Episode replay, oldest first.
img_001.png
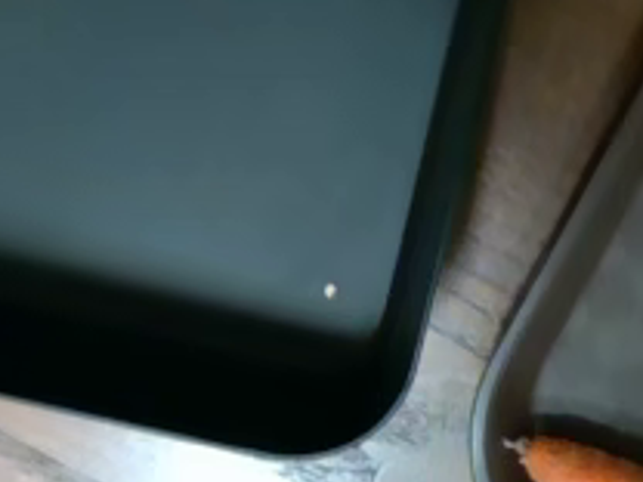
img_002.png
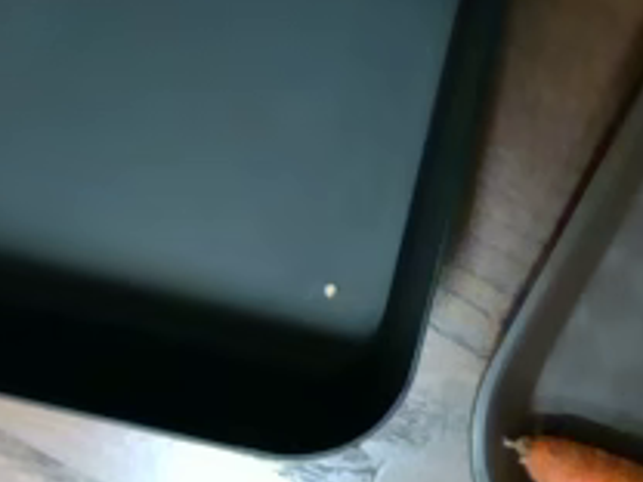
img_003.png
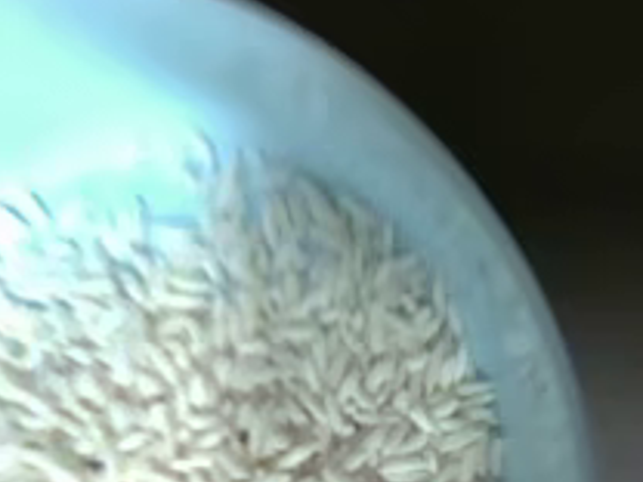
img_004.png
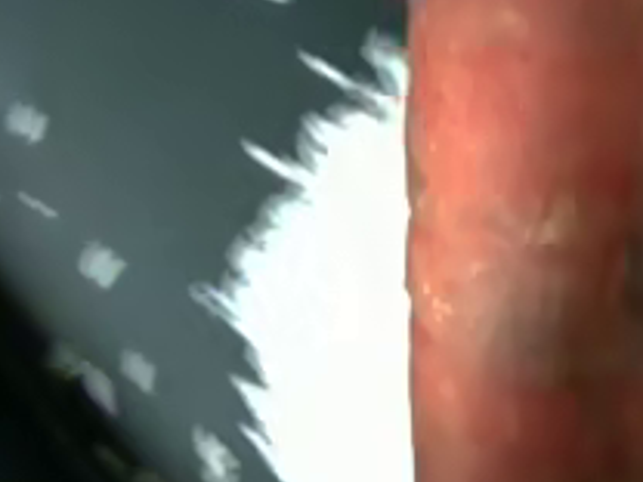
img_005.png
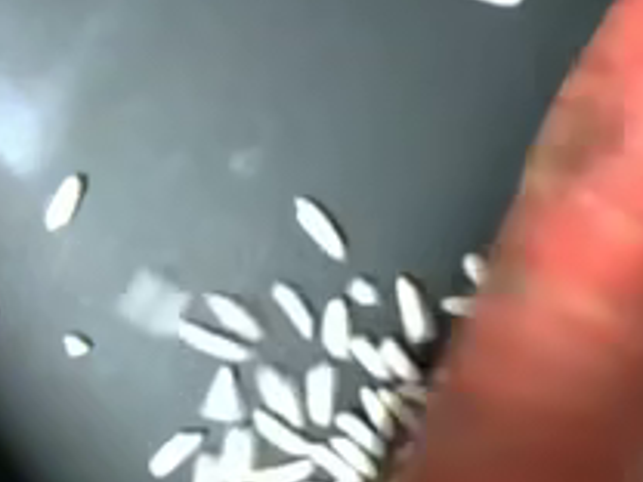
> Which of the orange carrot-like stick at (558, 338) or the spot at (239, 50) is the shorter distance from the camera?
orange carrot-like stick at (558, 338)
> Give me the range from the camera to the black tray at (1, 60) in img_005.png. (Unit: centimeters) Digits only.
11.0
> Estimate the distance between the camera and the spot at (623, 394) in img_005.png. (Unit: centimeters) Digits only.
8.1
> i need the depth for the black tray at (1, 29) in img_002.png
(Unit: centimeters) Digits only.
24.2
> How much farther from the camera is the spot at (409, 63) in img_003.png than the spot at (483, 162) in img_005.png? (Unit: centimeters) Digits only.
4.0
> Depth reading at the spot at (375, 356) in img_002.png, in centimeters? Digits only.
23.6
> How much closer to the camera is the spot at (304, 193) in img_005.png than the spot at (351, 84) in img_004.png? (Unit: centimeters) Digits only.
9.3
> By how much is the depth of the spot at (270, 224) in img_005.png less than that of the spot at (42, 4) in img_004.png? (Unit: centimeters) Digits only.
9.0
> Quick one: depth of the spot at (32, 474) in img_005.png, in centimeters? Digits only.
11.8
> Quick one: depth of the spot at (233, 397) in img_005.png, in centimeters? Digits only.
11.4
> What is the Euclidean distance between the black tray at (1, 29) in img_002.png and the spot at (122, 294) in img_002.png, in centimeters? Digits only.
6.3
